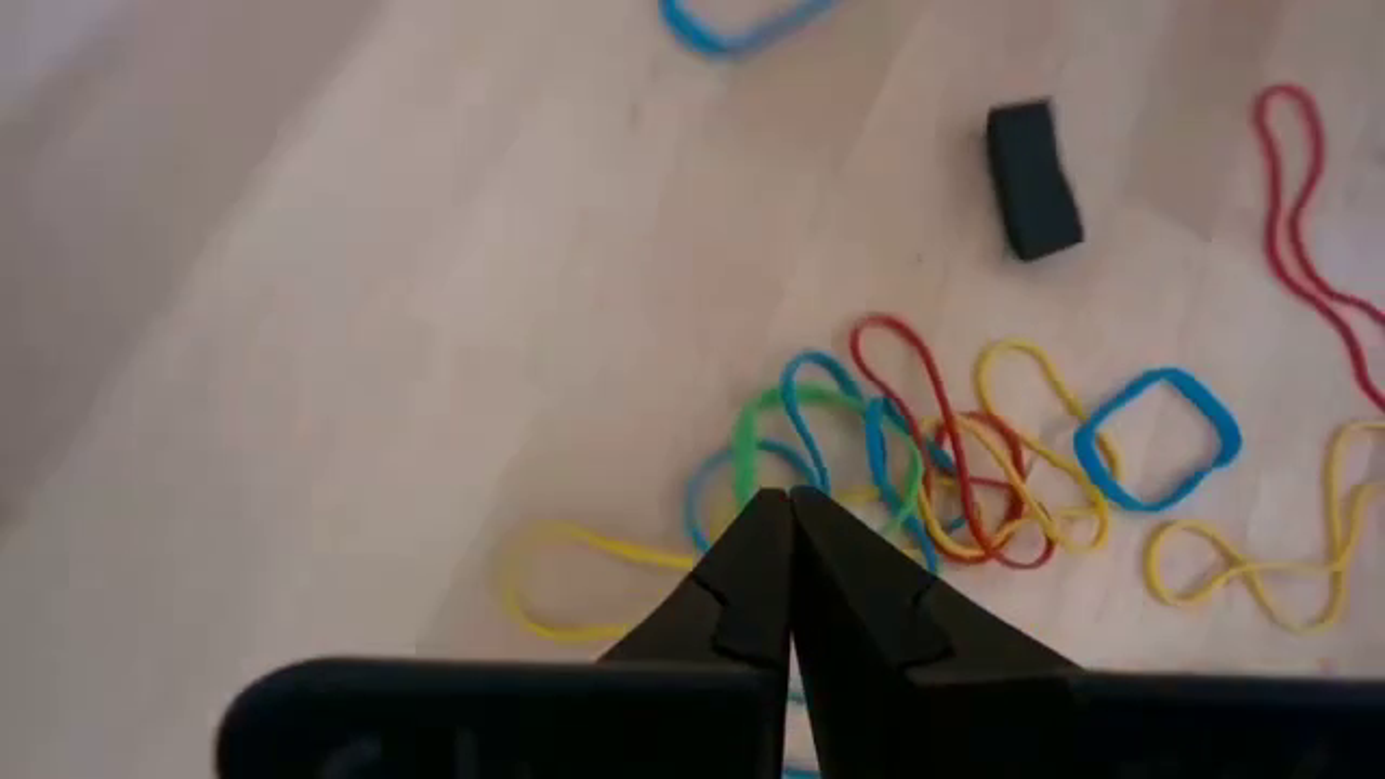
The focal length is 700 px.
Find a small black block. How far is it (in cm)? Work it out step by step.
Location: (1035, 202)
Endpoints: (1012, 108), (1050, 252)
Size in the image = √((1050 − 1012)² + (252 − 108)²) = 149 px
True size ≈ 5.0 cm
Distance from the camera = focal length × true size ÷ size in the image = 700 × 5.0 ÷ 149 = 23.5 cm
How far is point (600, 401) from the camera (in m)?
0.196
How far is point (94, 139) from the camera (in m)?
0.174
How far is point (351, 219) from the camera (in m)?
0.187
